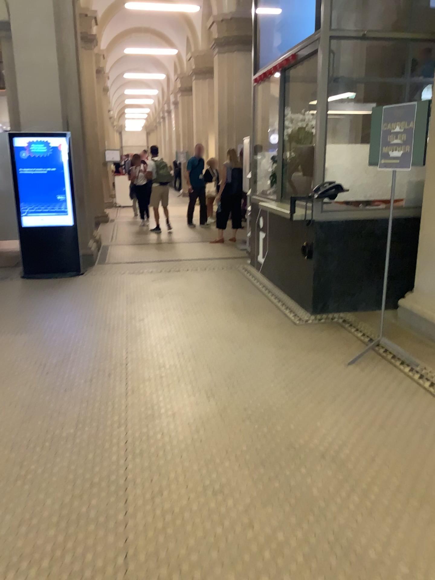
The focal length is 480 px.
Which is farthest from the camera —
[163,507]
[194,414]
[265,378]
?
[265,378]

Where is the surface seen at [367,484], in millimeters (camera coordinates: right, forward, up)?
(693, 2230, -927)

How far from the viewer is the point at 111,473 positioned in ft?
7.60

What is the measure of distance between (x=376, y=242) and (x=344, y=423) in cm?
237

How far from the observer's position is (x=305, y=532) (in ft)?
6.40

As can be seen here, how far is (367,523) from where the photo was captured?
2.00 metres

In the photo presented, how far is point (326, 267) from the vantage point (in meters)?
4.64

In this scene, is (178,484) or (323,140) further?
(323,140)

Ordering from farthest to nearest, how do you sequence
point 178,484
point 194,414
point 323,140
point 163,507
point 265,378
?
point 323,140 → point 265,378 → point 194,414 → point 178,484 → point 163,507

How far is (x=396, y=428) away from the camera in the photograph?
2.67 metres

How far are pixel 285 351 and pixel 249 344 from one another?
12.1 inches

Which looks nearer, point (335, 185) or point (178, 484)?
point (178, 484)

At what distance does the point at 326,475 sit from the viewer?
2297 mm

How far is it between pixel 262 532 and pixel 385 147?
8.29 ft

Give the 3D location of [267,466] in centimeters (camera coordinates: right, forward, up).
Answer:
(25, 237, -89)

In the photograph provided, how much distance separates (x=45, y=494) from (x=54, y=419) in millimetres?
671

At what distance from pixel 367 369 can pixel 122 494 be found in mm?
1986

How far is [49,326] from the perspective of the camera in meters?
4.35

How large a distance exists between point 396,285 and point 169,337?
2301 mm

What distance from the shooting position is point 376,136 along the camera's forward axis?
10.9ft

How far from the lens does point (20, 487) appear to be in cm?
222

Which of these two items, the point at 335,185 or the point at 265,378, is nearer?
the point at 265,378

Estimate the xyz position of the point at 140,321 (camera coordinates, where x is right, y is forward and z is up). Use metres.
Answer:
(-0.70, 4.44, -0.35)
